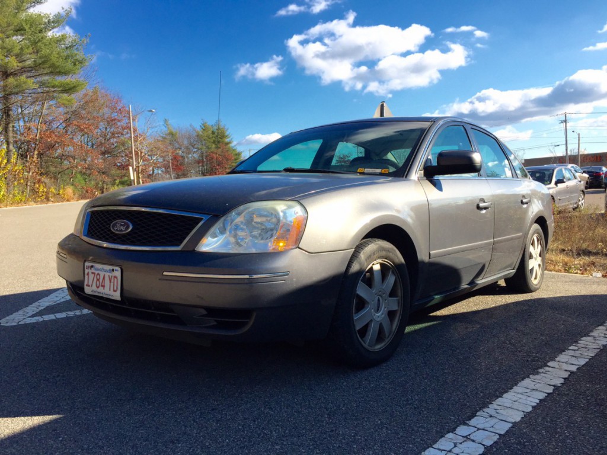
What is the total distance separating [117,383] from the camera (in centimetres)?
257

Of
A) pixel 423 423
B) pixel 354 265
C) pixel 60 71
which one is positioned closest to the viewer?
pixel 423 423

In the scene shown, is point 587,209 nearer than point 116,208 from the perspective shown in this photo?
No

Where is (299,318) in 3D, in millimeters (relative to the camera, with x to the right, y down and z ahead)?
(-21, 435, 2391)

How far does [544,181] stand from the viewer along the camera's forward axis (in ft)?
41.5

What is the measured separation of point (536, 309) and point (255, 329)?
282 cm

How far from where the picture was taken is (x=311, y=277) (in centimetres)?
238

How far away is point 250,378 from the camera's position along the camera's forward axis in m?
2.64

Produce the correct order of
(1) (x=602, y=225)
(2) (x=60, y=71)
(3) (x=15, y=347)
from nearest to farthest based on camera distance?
(3) (x=15, y=347), (1) (x=602, y=225), (2) (x=60, y=71)

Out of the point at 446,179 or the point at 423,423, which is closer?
the point at 423,423

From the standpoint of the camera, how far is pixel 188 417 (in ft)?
7.22

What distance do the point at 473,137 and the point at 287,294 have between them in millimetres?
2557

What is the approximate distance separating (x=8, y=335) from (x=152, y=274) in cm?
170

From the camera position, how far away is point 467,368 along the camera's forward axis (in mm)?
2820

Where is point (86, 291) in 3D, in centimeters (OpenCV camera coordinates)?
(-117, 34, 268)

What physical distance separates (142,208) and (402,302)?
1562 millimetres

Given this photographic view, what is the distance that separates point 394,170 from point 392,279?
2.49 ft

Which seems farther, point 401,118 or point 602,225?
point 602,225

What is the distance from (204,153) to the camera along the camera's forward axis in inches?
2333

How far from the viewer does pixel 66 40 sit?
2395 cm

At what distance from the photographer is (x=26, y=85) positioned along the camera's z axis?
2175cm

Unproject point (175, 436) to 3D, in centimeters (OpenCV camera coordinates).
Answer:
(-52, 85, 204)

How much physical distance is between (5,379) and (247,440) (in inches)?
58.0
